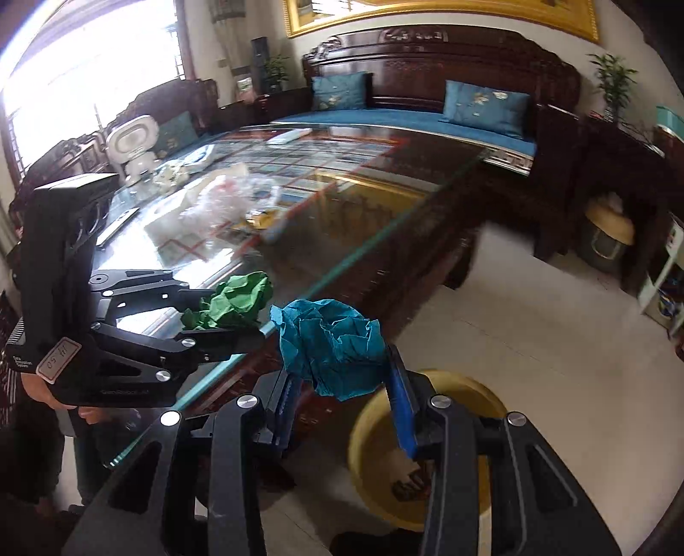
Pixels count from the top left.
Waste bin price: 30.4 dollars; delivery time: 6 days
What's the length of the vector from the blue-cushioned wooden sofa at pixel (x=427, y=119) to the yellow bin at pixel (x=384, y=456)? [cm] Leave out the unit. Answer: 158
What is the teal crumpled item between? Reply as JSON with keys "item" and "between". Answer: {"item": "teal crumpled item", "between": "gripper jaws"}
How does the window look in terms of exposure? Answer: The window is overexposed and looks almost pure white.
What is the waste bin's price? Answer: 30.4 dollars
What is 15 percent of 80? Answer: Fifteen percent of 80 is 12.
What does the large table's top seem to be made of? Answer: Clear glass
